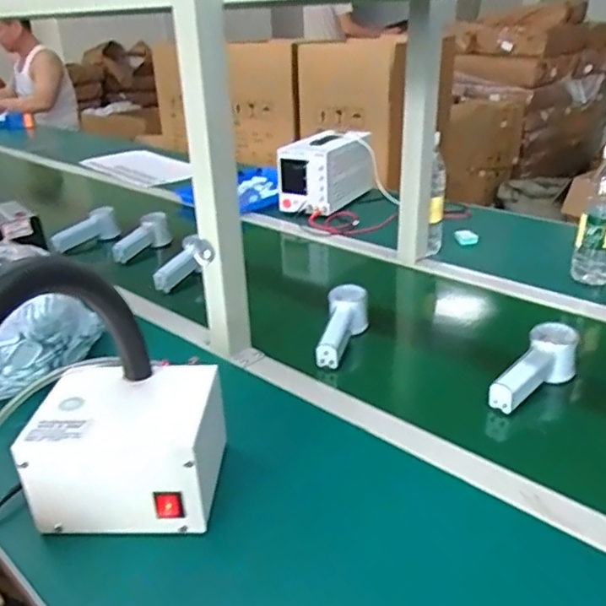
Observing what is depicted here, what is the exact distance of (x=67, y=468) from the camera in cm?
53.4

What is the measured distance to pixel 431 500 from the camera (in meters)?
0.553

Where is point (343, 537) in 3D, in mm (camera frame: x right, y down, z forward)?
(37, 214, 543)

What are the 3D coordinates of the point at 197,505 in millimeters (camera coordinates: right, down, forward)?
(-94, 181, 532)

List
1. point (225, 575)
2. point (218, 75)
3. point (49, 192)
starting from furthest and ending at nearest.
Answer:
point (49, 192) → point (218, 75) → point (225, 575)

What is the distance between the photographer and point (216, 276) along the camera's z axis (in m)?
0.798

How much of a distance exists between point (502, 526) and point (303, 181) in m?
1.009

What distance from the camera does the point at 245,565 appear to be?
21.03 inches

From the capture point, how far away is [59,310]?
2.444ft

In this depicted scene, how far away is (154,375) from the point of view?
600 mm

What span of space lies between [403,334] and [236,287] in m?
0.482

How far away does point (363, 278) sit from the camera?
4.898ft

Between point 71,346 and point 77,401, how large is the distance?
239mm

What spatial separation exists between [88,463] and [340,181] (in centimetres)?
103.9

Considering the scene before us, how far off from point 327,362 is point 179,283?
1.364 feet

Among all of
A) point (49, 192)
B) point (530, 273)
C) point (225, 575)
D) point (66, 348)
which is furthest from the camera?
point (49, 192)

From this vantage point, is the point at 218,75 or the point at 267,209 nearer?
the point at 218,75

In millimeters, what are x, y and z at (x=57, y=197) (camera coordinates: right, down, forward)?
(-970, -416, 2347)

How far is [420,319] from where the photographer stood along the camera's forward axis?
1.178m

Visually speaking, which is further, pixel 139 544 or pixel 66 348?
pixel 66 348

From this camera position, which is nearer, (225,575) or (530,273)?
(225,575)

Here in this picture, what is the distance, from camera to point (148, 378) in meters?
0.596

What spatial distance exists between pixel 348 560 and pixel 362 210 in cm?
115.9
